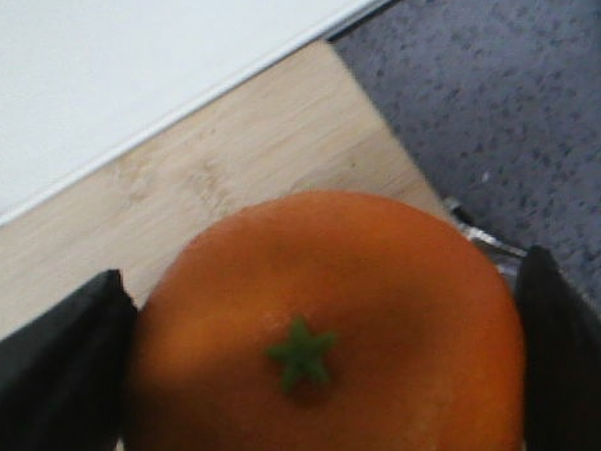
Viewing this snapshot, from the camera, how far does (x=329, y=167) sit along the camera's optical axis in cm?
17.3

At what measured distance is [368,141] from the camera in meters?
0.17

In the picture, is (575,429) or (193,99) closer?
(575,429)

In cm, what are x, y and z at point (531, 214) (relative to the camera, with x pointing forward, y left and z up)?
(17.8, -6.6, 0.3)

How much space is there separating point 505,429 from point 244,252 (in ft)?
0.16

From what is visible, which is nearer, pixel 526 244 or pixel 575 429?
pixel 575 429

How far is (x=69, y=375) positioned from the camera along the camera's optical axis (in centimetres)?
9.2

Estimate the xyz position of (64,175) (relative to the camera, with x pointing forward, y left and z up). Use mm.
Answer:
(193, 70, 15)

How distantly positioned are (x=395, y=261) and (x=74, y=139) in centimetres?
13.3

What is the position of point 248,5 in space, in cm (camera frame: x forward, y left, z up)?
(20.2, 1.7, 7.1)

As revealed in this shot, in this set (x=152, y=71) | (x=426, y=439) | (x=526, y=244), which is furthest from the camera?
(x=152, y=71)

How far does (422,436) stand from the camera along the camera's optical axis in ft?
0.29

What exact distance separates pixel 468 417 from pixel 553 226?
10.2 centimetres

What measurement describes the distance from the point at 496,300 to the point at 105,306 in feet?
0.20

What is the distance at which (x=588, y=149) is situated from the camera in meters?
0.18

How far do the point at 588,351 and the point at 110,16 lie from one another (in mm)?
178

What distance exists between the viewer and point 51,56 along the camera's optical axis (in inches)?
8.10

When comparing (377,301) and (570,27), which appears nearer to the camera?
(377,301)

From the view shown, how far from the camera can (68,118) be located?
19.9cm

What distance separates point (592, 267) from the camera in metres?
0.17

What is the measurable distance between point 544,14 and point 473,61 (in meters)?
0.03

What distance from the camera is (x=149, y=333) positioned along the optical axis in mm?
106

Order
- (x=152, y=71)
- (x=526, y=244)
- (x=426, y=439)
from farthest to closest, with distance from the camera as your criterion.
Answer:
(x=152, y=71) > (x=526, y=244) > (x=426, y=439)
